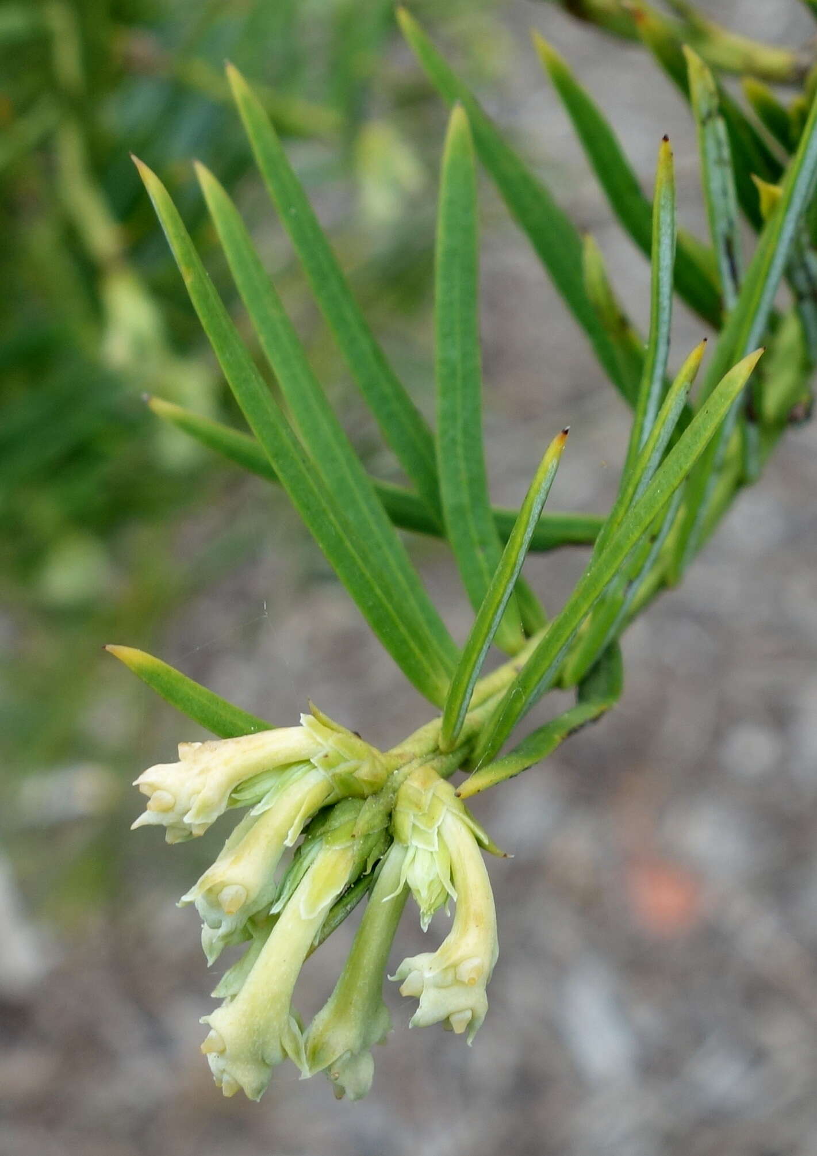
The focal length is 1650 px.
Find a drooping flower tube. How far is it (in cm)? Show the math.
Position in the image: (282, 959)
Edge pixels: (224, 1093), (359, 801)
Size in the image = √((359 − 224)² + (1093 − 801)²) = 322 px
Actual size ≈ 1.5 cm
Depth = focal length × actual size ÷ size in the image = 1650 × 1.5 ÷ 322 = 7.7 cm
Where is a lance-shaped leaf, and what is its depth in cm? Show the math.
Position in the image: (462, 379)
Edge pixels: (453, 111), (504, 647)
Size in the image = √((504 − 453)² + (647 − 111)²) = 538 px
Actual size ≈ 3.1 cm
Depth = focal length × actual size ÷ size in the image = 1650 × 3.1 ÷ 538 = 9.5 cm
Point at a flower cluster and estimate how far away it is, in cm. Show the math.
Position in the image: (321, 888)
Edge pixels: (273, 732), (370, 1086)
Size in the image = √((370 − 273)² + (1086 − 732)²) = 367 px
Actual size ≈ 1.7 cm
Depth = focal length × actual size ÷ size in the image = 1650 × 1.7 ÷ 367 = 7.6 cm
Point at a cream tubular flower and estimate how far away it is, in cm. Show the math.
Position in the image: (462, 945)
Edge pixels: (448, 1025), (451, 789)
Size in the image = √((451 − 448)² + (1025 − 789)²) = 236 px
Actual size ≈ 1.1 cm
Depth = focal length × actual size ÷ size in the image = 1650 × 1.1 ÷ 236 = 7.7 cm
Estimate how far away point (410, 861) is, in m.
0.078
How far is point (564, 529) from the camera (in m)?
0.107
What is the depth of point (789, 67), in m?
0.106
